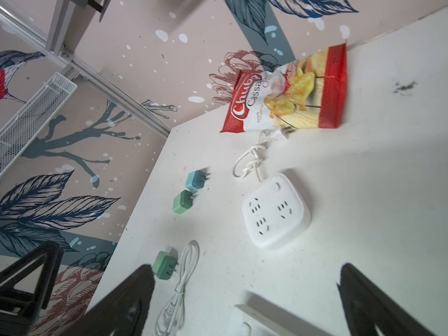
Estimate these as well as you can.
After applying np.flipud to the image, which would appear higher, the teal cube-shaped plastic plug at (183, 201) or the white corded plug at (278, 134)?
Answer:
The teal cube-shaped plastic plug.
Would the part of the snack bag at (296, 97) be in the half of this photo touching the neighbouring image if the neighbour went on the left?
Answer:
No.
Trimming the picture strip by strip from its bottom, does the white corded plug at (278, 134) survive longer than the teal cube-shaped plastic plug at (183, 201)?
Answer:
Yes.
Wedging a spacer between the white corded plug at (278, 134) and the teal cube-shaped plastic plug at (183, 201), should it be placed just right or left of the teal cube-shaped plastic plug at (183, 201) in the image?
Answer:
Right.
